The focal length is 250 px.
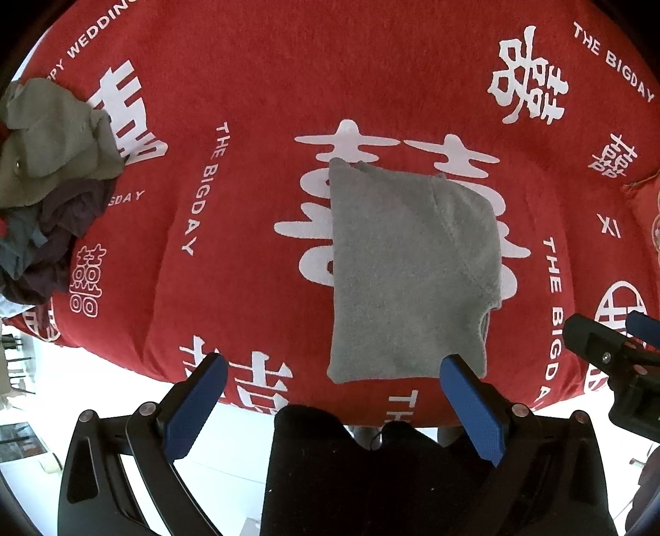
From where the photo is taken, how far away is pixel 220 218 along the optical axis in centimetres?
39.3

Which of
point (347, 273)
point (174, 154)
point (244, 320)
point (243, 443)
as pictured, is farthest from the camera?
point (243, 443)

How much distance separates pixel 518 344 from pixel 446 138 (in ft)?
1.246

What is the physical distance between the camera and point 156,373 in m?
0.400

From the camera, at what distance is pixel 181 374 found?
14.86 inches

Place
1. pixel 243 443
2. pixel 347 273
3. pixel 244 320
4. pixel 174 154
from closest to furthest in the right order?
pixel 347 273 → pixel 244 320 → pixel 174 154 → pixel 243 443

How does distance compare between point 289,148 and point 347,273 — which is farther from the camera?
point 289,148

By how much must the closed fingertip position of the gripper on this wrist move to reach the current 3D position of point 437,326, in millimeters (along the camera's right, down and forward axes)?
(123, 16, 141)

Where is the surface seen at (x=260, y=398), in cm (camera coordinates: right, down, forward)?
(-10.8, 18.1, 35.6)

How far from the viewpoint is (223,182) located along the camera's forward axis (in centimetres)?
41.4

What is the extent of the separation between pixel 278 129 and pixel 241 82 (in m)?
0.124

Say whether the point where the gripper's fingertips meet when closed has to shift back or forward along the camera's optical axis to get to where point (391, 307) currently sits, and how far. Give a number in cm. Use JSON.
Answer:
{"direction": "forward", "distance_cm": 14.6}

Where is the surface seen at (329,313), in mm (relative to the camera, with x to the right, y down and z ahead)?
(-1, 42, 337)

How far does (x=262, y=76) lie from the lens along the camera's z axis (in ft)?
1.025

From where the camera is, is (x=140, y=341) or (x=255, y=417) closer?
(x=140, y=341)

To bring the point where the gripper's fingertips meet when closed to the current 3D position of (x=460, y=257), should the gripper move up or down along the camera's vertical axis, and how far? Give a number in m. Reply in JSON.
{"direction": "up", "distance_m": 0.064}

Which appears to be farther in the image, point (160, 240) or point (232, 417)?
point (232, 417)

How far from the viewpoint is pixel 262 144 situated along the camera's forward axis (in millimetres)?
426

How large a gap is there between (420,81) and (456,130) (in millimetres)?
123

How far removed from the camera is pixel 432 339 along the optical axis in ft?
0.887

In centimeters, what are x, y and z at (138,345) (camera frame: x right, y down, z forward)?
(-37.4, 12.5, 38.6)

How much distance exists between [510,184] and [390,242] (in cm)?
29.7

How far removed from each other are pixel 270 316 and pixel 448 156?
0.398 metres

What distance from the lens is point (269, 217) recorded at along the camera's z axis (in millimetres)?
378

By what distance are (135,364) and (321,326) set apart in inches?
16.41

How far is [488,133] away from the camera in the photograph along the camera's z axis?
35.6 cm

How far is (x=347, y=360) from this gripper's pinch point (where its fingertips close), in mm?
151
